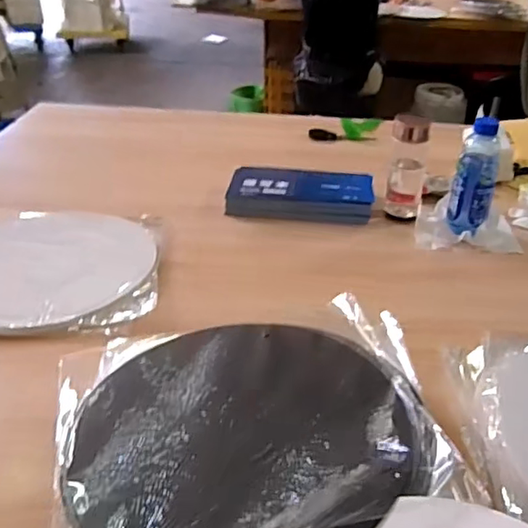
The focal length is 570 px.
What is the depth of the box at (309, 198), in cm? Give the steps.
Edges: (227, 190), (375, 200)
Physical size ≈ 27.7 cm
Size in the image = √((375 − 227)² + (200 − 190)²) = 148 px
Depth = focal length × physical size / size in the image = 570 × 27.7 / 148 = 106.7 cm
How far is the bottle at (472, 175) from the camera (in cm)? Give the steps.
Edges: (489, 116), (461, 235)
Physical size ≈ 21.0 cm
Size in the image = √((489 − 461)² + (235 − 116)²) = 122 px
Depth = focal length × physical size / size in the image = 570 × 21.0 / 122 = 98.1 cm
